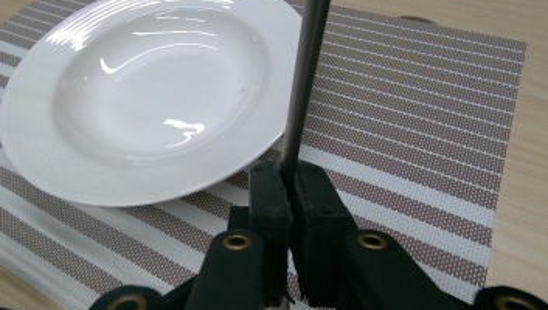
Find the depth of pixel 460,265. 6.9 inches
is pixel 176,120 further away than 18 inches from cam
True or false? false
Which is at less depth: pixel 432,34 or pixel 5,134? pixel 5,134
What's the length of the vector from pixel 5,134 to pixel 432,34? 12.2 inches
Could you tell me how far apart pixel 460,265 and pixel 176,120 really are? 7.5 inches
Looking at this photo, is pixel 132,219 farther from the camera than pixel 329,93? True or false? false
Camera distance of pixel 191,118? 9.1 inches
